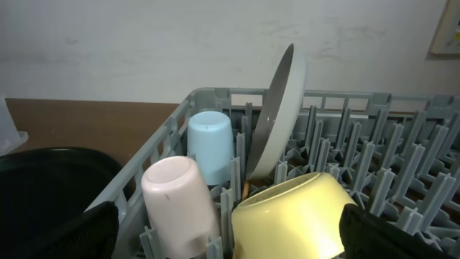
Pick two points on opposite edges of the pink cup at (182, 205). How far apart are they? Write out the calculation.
Physical size ~ 6.2 cm
Opposite edges: (149, 218), (210, 196)
Size in pixels = sqrt((210 - 149)**2 + (218 - 196)**2) = 65 px
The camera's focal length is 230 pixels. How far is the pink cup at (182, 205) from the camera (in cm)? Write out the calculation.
Distance from the camera = focal length * physical size / size in pixels = 230 * 6.2 / 65 = 21.9 cm
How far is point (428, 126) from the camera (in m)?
0.410
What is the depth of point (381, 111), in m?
0.376
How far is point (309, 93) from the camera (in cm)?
42.8
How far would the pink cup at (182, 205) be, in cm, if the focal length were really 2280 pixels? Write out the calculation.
Distance from the camera = focal length * physical size / size in pixels = 2280 * 6.2 / 65 = 217.5 cm
